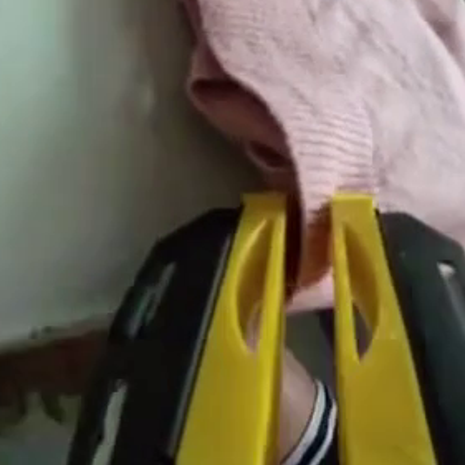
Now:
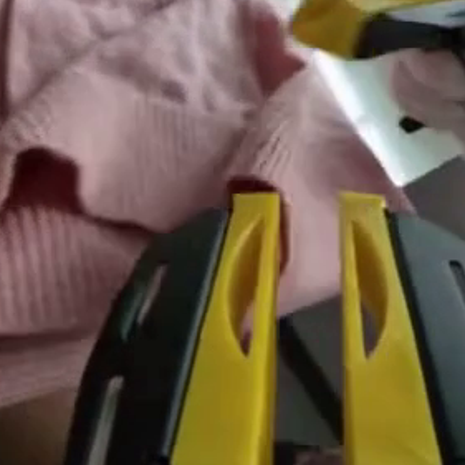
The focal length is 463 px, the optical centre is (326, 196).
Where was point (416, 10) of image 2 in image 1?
moved
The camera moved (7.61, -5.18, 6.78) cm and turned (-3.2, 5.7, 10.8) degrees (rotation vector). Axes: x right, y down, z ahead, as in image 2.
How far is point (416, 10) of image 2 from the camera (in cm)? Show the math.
In image 1: it moved, so can't triangulate
Depth ~ 18.9 cm
